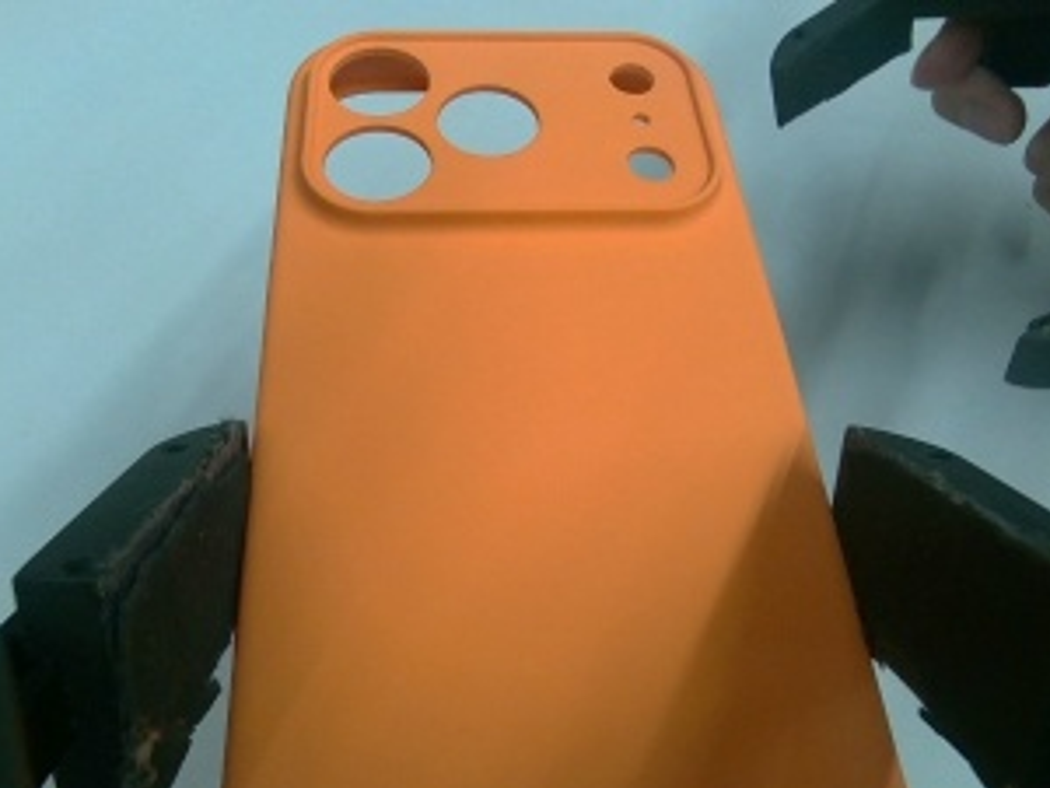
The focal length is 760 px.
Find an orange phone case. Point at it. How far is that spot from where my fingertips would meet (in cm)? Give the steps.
Where the fingertips would meet: at (540, 471), depth ≈ 11.4 cm
Orange phone case: at (551, 656), depth ≈ 7.7 cm
Forward = object depth - fingertip depth = 7.7 - 11.4 = -3.7 cm
Right of the fingertips ≈ -0.2 cm
Down from the fingertips ≈ 1.7 cm
Straight-line distance = sqrt(forward^2 + right^2 + down^2) = sqrt((-3.7)^2 + (-0.2)^2 + 1.7^2) = 4.1 cm
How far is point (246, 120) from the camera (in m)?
0.265
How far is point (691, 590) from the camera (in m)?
0.081
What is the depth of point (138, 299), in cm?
22.5
